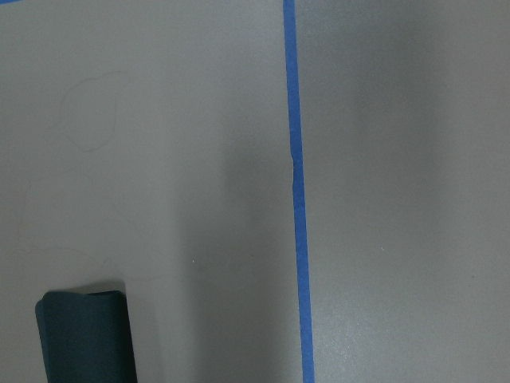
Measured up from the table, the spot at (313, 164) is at 0.00 m.
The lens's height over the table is 0.32 m.
